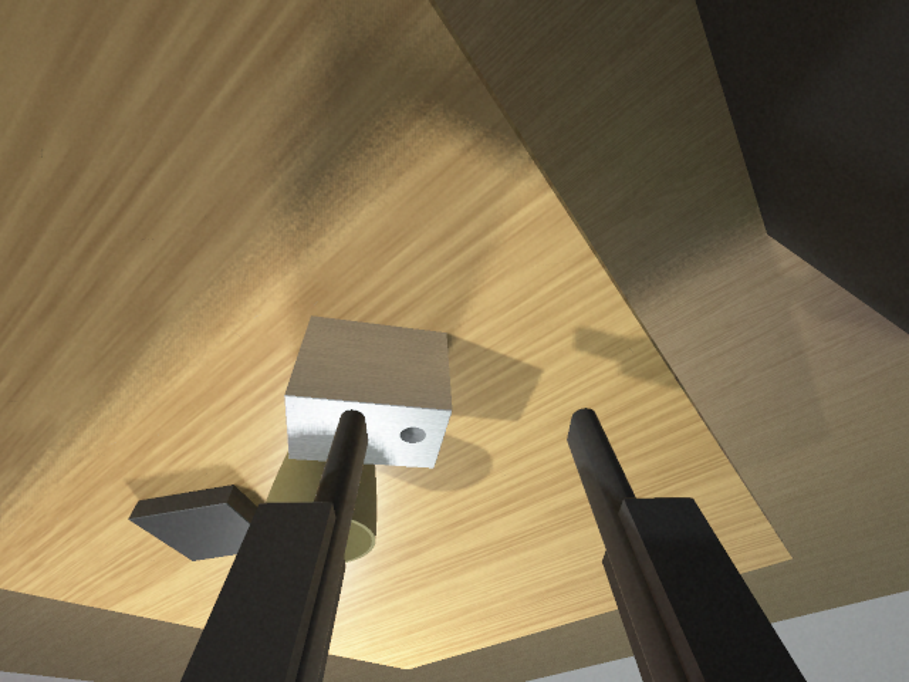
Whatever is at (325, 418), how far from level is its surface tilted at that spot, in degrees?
0°
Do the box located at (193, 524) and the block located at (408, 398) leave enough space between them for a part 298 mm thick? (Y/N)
N
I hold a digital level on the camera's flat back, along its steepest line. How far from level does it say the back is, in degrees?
41°
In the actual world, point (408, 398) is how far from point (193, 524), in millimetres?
321 mm
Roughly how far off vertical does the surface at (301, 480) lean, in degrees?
4°
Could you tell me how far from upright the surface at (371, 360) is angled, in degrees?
0°
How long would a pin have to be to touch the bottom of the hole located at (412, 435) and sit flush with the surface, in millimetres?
7 mm
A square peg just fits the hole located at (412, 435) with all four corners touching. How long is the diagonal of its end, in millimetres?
16 mm
